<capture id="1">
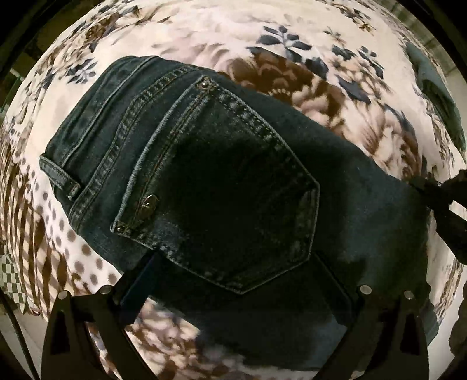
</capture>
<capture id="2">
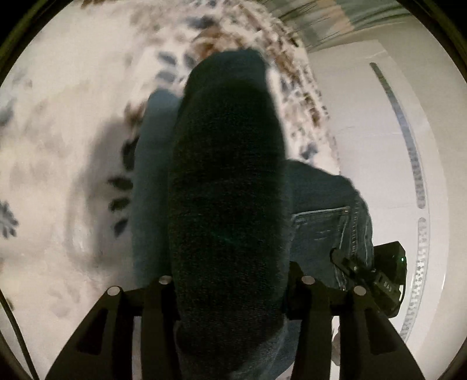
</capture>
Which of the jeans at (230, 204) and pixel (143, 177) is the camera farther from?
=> Pixel (143, 177)
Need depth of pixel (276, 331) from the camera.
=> About 2.6 in
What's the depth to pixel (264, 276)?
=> About 2.8 in
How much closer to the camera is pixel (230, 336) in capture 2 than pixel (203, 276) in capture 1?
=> 1.1 in
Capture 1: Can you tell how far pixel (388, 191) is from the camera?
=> About 3.9 in
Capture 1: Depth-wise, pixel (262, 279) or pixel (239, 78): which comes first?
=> Pixel (262, 279)
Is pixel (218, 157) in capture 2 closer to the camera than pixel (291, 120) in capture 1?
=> Yes
